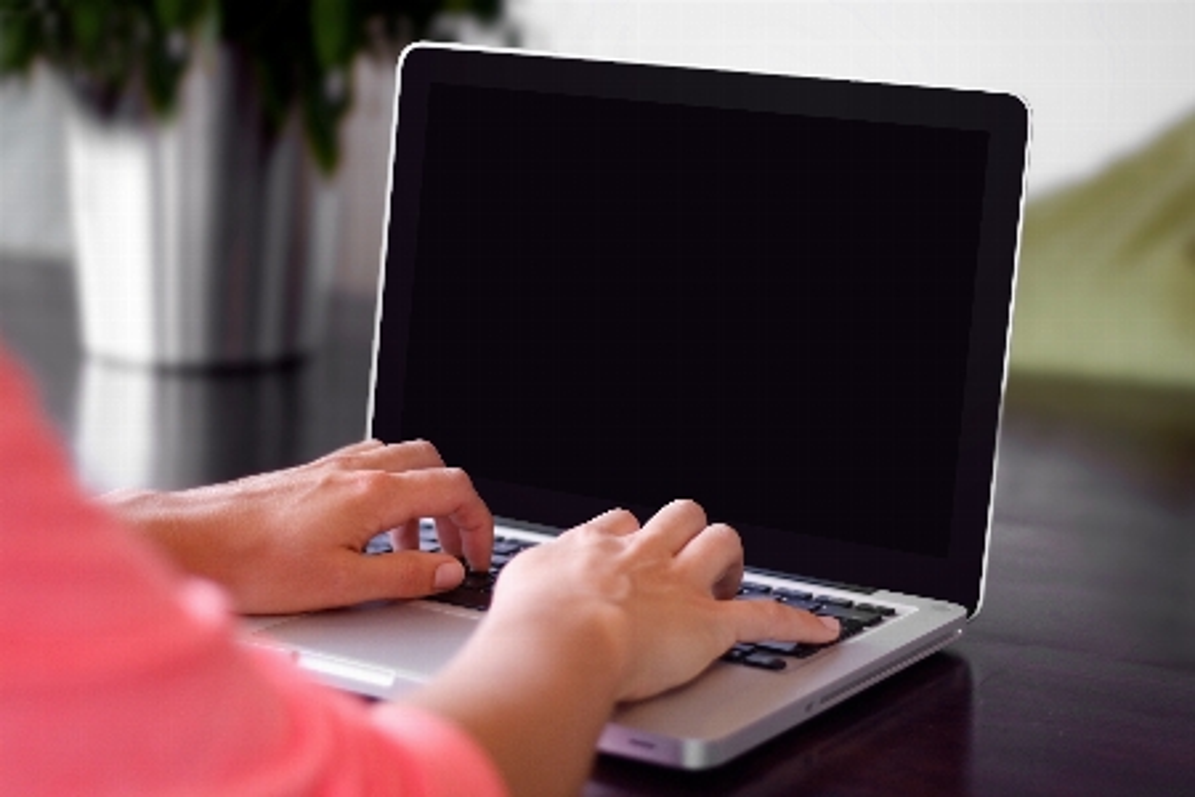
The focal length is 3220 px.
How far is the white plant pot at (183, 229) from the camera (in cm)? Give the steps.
Endpoints: (203, 52), (203, 368)
Real size: about 21.8 cm
Apparent size = 368 - 52 = 316 px
Distance from the camera = focal length * real size / apparent size = 3220 * 21.8 / 316 = 222.1 cm
